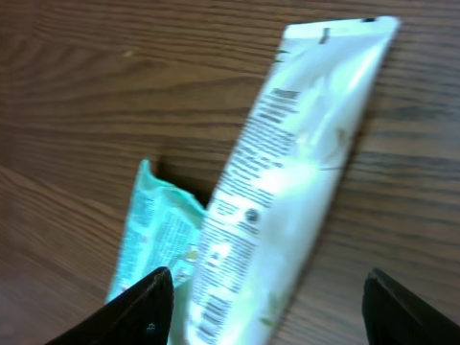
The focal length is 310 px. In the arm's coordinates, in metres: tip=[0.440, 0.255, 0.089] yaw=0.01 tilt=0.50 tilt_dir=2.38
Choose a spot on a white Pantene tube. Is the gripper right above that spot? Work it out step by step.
White Pantene tube: pixel (274, 190)
Spot straight below the gripper: (312, 232)
Gap right in the picture ≈ -0.017 m
Gap up in the picture ≈ 0.021 m
Picture right, in the arm's axes = (cos(yaw), sin(yaw)) = (cos(0.01), sin(0.01)) = (1.000, 0.010)
Picture up, in the arm's axes = (-sin(yaw), cos(yaw)) = (-0.010, 1.000)
Move = gap right × picture right + gap up × picture up = -0.017 × (1.000, 0.010) + 0.021 × (-0.010, 1.000) = (-0.017, 0.021) m
Target = tip + move = (0.440, 0.255) + (-0.017, 0.021) = (0.423, 0.276) m
Length of the move = √((-0.017)² + 0.021²) = 0.027 m
Lined up (within 0.02 m)? 0.027 ≥ 0.02, so no
